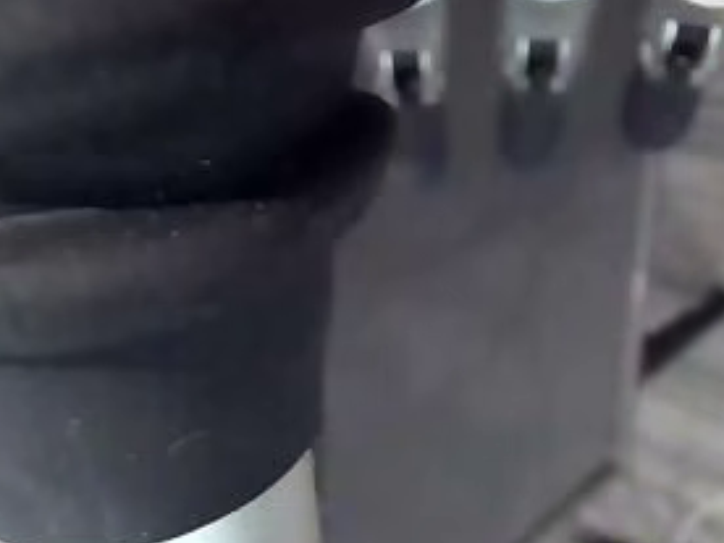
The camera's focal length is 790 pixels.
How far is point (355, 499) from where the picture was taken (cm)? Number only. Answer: 37.9
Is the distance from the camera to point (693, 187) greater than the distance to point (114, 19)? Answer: yep
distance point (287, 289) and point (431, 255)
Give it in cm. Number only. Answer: 29.1
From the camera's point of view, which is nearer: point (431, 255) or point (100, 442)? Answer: point (100, 442)
